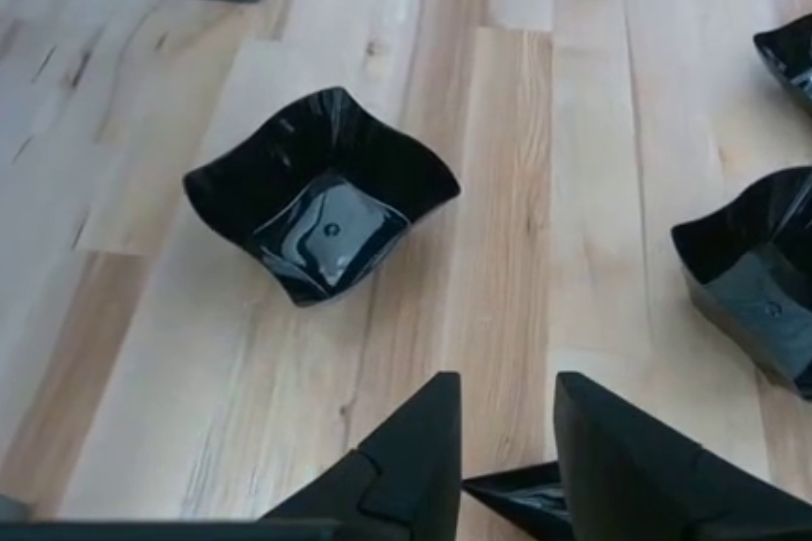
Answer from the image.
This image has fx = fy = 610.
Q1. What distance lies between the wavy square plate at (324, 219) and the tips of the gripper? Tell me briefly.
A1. The wavy square plate at (324, 219) is located 18.6 cm from the end effector's fingertips.

